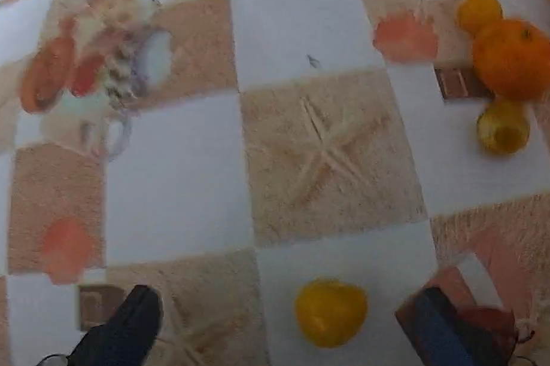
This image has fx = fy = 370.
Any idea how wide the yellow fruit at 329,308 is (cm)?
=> 2.2 centimeters
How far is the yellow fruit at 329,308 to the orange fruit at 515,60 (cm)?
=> 11.3 centimeters
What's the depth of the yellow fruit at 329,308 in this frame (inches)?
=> 4.2 inches
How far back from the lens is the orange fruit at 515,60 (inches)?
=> 4.5 inches
